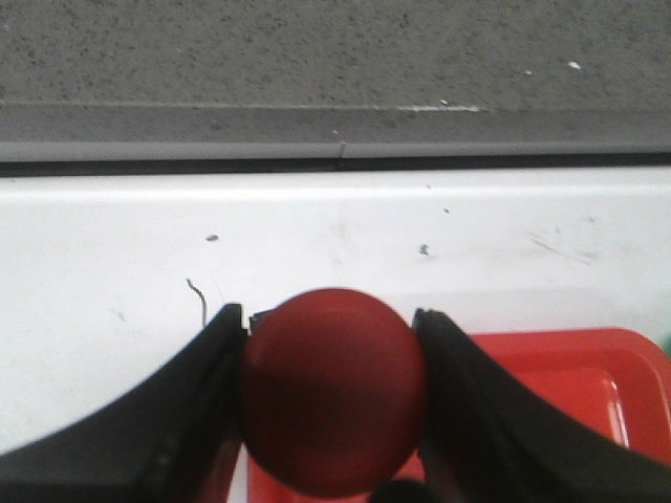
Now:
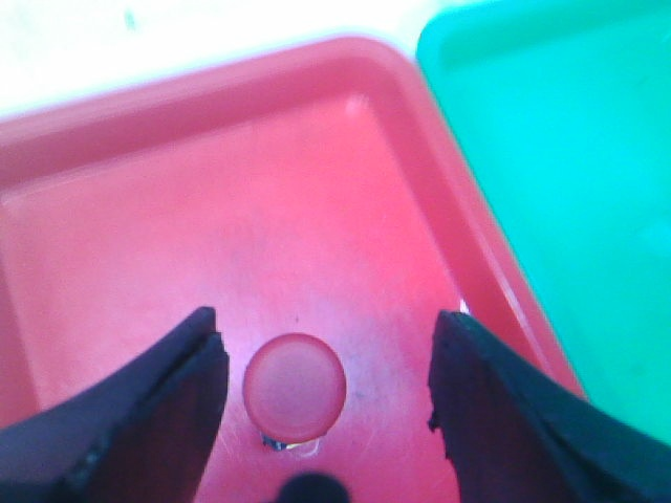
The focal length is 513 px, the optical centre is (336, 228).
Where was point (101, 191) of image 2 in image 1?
hidden
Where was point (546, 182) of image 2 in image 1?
out of view
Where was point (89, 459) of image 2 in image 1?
on the gripper
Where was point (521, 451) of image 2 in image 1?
on the gripper
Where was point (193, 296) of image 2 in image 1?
out of view
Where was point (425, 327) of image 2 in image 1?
out of view
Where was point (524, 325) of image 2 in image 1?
out of view
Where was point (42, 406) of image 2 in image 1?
out of view
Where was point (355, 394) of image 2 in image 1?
out of view
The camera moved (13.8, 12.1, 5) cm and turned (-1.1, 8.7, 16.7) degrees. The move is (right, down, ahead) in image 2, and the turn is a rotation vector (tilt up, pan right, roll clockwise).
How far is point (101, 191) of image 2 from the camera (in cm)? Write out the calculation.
Match in image 1: hidden, so can't triangulate
Depth by eye: about 27.5 cm
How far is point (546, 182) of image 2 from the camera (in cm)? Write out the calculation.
Match in image 1: out of view, so can't triangulate
Depth by eye: about 31.8 cm
